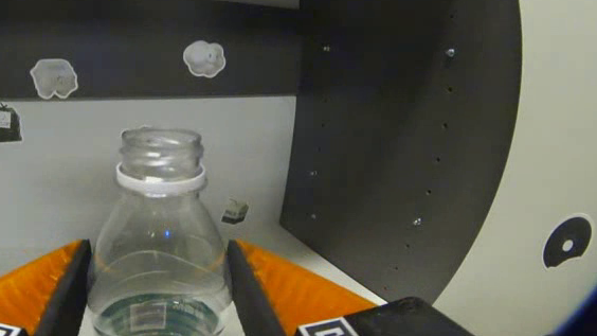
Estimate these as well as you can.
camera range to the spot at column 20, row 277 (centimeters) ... 8.9
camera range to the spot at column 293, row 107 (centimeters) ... 39.5
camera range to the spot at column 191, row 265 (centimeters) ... 11.6
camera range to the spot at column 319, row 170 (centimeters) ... 38.3
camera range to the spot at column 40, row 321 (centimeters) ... 7.2
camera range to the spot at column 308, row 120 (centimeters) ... 38.7
